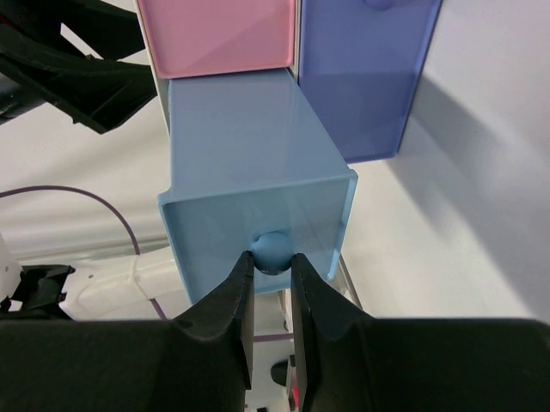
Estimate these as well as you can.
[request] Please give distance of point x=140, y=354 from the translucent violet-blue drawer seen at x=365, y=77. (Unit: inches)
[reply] approx. 8.4 in
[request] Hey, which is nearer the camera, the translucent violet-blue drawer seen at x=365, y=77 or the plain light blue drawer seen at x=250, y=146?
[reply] the plain light blue drawer
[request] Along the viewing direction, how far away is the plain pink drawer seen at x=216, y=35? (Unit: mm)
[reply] approx. 180 mm
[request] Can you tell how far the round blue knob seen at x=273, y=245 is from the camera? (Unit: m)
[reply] approx. 0.138 m
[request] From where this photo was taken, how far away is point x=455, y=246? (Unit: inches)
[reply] approx. 7.9 in
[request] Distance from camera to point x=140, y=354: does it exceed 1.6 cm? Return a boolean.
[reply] true
